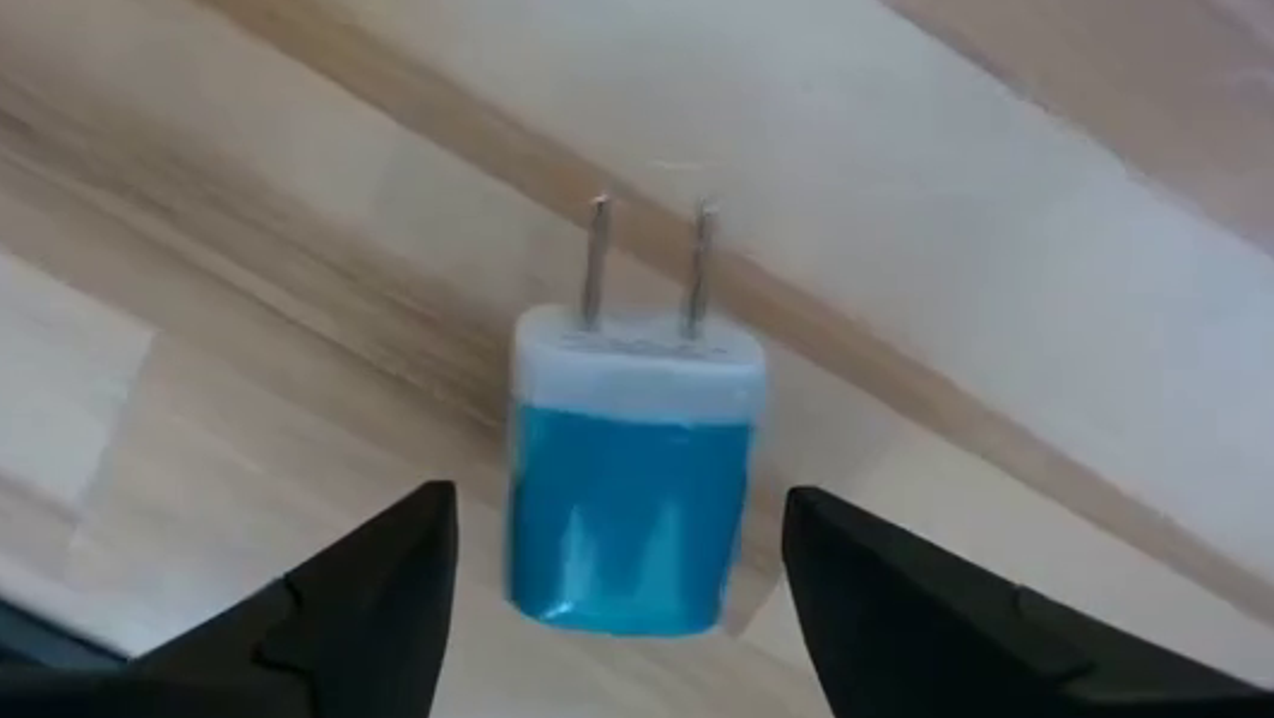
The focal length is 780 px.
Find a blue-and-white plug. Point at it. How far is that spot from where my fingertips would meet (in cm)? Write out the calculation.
Where the fingertips would meet: pixel (624, 517), depth ≈ 10.9 cm
Blue-and-white plug: pixel (634, 476), depth ≈ 9.3 cm
Ahead = object depth − fingertip depth = 9.3 − 10.9 = -1.6 cm
Right of the fingertips ≈ 0.0 cm
Down from the fingertips ≈ -0.8 cm
Distance = √(ahead² + right² + down²) = √((-1.6)² + 0.0² + (-0.8)²) = 1.8 cm
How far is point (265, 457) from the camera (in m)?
0.119
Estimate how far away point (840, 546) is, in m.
0.088
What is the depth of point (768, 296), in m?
0.111
